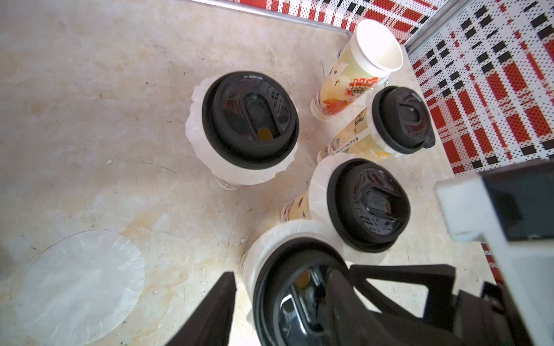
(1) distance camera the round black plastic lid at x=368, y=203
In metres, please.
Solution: Roughly 0.179 m from the viewpoint.
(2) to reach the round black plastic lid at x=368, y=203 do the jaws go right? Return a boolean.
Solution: True
